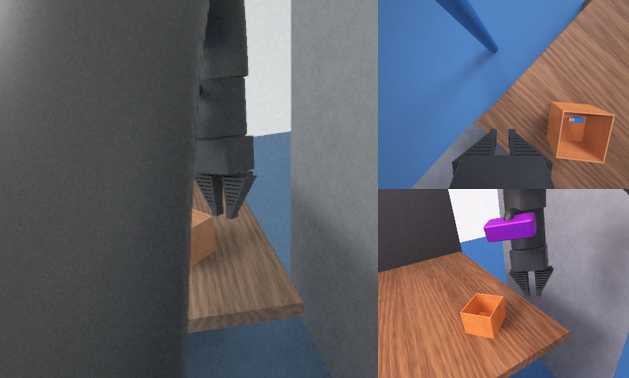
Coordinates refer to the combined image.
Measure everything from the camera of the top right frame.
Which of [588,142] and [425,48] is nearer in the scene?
[588,142]

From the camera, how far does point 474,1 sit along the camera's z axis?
112.7 cm

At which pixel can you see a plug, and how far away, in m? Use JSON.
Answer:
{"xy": [576, 119], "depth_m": 0.274}

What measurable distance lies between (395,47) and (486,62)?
3.398 ft

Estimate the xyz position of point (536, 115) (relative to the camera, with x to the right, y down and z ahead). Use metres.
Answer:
(0.085, 0.053, 0.297)

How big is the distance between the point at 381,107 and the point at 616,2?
212.9cm

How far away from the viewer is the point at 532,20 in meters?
1.103

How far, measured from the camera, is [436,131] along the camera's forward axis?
55.17 inches

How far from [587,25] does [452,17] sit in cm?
131.7

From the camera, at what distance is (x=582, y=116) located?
0.282m

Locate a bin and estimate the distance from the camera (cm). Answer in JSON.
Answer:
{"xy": [579, 134], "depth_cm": 29.0}

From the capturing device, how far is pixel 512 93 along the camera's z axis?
0.294m

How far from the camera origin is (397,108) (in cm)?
140.8

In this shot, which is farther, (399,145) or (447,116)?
(399,145)

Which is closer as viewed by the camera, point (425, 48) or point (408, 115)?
point (425, 48)

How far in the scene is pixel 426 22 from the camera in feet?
3.960

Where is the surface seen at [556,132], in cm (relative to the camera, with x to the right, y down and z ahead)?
(10.9, 7.8, 23.7)

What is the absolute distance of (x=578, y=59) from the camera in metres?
0.266

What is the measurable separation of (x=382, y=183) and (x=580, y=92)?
8.608ft
